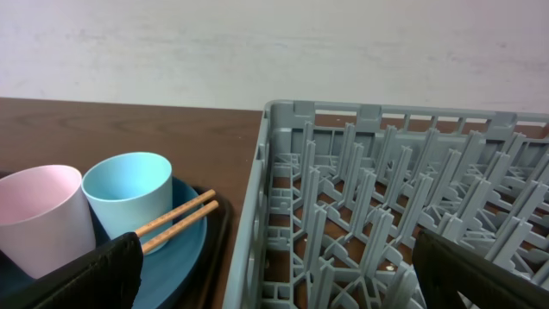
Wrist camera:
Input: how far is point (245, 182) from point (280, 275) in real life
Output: around 154 mm
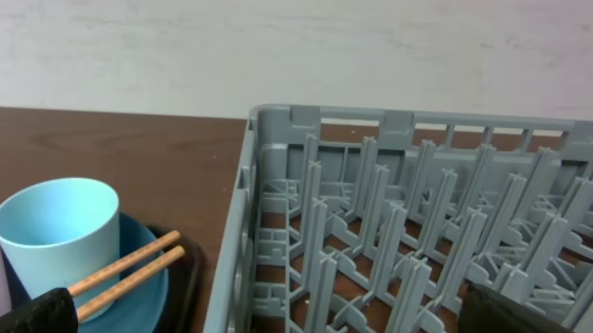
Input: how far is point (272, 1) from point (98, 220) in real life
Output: around 378 mm
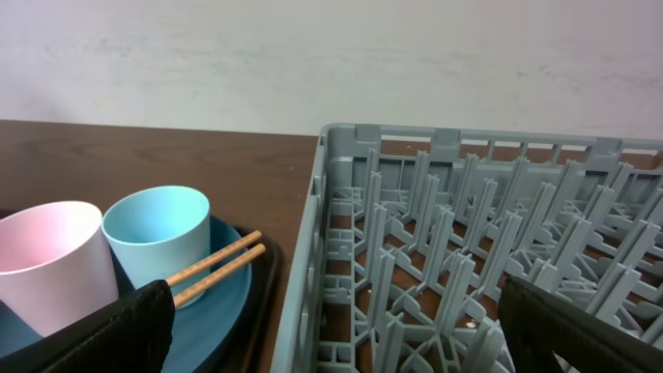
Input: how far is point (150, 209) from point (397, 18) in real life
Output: around 430 mm
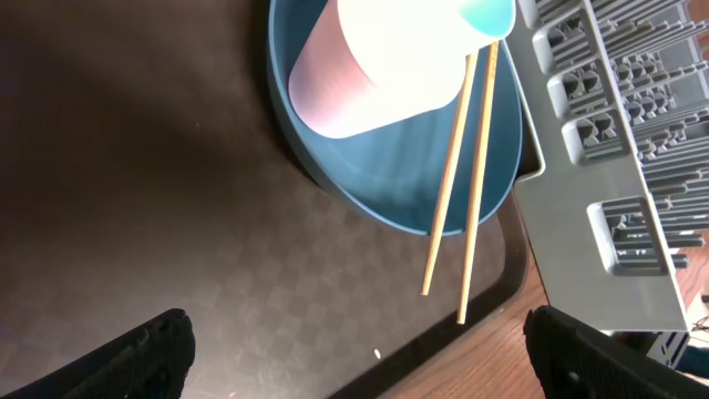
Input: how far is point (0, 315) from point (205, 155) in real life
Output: around 105 mm
